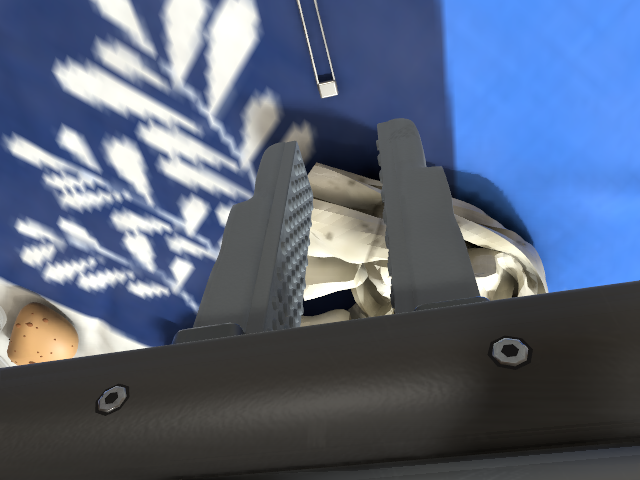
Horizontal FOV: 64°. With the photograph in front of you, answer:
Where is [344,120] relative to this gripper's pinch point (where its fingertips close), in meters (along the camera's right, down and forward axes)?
(0.004, -0.030, 0.077)

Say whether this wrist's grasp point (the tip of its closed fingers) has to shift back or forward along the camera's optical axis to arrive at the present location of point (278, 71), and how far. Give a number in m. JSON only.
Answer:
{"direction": "forward", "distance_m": 0.065}

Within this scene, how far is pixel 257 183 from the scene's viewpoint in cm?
13.3

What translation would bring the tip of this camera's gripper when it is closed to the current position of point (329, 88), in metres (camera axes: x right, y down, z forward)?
(-0.003, -0.041, 0.065)

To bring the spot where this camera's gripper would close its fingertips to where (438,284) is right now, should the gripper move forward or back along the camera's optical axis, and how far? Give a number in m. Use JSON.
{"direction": "back", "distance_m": 0.064}

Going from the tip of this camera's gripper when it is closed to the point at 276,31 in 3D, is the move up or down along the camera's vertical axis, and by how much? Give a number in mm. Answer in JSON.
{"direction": "up", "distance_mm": 60}

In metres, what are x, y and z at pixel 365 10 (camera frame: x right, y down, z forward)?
(0.018, -0.089, 0.199)

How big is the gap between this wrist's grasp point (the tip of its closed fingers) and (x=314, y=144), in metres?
0.088

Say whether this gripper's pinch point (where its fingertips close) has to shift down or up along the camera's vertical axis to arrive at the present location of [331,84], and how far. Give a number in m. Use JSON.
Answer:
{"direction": "up", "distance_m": 0.042}

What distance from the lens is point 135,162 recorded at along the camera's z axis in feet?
0.804

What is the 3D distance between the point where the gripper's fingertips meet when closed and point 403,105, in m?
0.085

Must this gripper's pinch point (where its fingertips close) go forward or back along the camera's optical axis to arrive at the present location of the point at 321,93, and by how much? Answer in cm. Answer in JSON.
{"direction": "forward", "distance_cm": 6.6}

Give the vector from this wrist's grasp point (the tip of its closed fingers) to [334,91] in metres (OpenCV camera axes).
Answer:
(-0.001, -0.040, 0.066)

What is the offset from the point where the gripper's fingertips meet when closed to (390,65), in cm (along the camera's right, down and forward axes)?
(2.2, -4.9, 6.1)

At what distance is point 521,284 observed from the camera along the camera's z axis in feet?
0.814

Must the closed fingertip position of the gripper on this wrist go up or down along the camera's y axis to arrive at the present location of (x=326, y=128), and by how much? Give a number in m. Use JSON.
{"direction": "up", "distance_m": 0.027}

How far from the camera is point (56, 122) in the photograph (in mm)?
233
